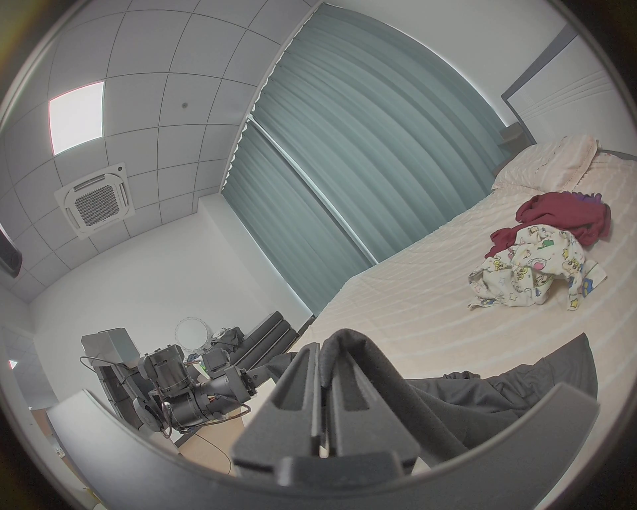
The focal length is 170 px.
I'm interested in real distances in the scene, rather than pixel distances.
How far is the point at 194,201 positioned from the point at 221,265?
4.201 feet

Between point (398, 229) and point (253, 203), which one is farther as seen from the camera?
point (253, 203)

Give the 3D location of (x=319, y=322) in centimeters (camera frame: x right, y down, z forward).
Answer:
(0.6, 50.0, 124.0)

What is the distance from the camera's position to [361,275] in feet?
5.25

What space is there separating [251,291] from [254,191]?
1.61m

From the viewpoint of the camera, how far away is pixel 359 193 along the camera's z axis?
64.97 inches

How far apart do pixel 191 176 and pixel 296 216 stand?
1.79 metres

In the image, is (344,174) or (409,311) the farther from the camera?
(344,174)

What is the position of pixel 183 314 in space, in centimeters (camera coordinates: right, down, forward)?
(-196.9, 86.1, 203.6)

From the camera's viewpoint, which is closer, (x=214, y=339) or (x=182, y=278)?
(x=214, y=339)

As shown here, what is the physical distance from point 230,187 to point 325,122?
2.08 m

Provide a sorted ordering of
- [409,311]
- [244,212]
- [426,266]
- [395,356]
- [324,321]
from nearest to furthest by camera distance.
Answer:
[395,356], [409,311], [426,266], [324,321], [244,212]

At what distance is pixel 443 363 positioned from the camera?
320 mm

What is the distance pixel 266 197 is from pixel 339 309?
1.90 metres

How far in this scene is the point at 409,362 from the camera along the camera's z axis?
40.3 centimetres

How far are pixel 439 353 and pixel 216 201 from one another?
351.8 centimetres

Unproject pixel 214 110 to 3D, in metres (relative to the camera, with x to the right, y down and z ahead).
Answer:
(-1.254, -1.755, 1.481)

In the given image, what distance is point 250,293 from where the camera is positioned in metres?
2.72

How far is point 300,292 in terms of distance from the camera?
2843 millimetres

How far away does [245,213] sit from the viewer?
9.087 feet

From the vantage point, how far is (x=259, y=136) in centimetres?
195.3

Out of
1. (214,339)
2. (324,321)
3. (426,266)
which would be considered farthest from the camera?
(214,339)

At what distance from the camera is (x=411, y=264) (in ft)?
3.18
